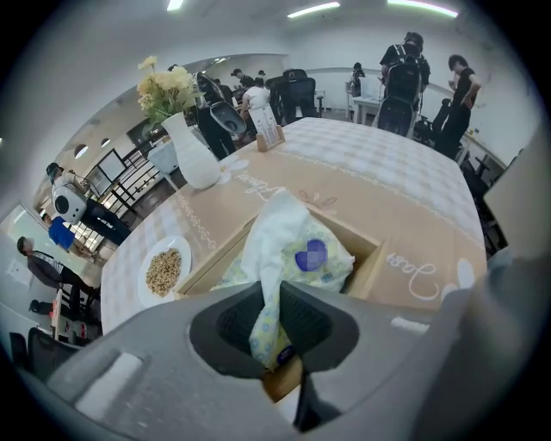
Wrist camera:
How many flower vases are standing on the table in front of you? There is one vase on the table.
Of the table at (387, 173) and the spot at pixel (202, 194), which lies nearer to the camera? the table at (387, 173)
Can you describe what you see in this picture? A gripper is holding a patterned cloth over an open box on a table with a checkered covering, alongside a plate of small tan pieces and a white vase of yellow flowers, with several people and chairs in the room behind.
